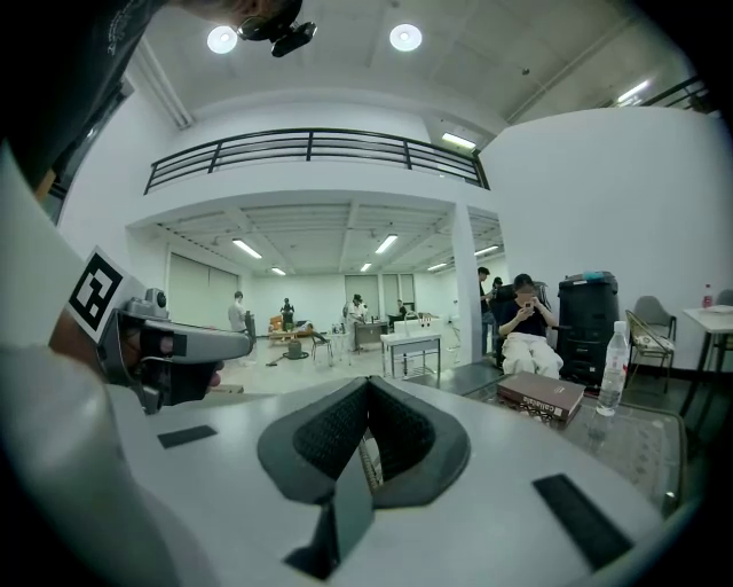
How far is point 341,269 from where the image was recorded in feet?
16.05

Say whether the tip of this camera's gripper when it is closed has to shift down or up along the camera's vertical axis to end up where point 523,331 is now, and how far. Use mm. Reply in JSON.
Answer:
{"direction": "down", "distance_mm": 300}

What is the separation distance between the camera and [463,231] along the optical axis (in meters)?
2.24

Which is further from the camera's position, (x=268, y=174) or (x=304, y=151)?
(x=304, y=151)

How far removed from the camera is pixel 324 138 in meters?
2.06

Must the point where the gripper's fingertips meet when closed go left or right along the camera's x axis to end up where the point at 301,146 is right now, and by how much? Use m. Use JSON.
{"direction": "left", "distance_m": 0.968}

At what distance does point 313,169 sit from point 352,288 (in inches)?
138.30

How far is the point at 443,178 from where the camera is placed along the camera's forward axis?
221.7cm

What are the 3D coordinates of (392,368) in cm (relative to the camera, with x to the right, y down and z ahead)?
(27.7, 90.5, 194.1)

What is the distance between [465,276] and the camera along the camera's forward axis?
7.326 ft

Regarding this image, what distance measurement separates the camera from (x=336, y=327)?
11.092 feet

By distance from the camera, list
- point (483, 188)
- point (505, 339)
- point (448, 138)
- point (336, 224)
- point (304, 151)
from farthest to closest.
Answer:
point (448, 138)
point (336, 224)
point (483, 188)
point (304, 151)
point (505, 339)

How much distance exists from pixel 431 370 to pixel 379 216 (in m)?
2.82

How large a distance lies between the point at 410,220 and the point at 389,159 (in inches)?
53.16

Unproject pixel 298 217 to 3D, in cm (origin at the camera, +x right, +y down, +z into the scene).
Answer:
(-127.9, -136.0, 287.1)

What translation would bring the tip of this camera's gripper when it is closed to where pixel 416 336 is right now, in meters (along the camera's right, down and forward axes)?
(0.601, 0.502, 1.982)

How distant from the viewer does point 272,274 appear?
471.8cm

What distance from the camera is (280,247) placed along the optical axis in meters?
4.10

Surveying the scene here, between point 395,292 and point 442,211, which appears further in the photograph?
point 395,292

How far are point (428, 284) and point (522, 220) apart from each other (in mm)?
3389

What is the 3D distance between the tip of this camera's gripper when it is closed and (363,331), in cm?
418.4

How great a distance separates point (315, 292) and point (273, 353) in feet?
6.77

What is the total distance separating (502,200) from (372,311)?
4.15 meters

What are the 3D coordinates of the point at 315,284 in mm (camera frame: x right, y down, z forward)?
(-1564, -214, 4947)

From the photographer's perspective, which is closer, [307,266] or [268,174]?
[268,174]

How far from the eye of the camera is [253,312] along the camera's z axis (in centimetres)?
459.4

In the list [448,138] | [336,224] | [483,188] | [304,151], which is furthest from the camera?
[448,138]
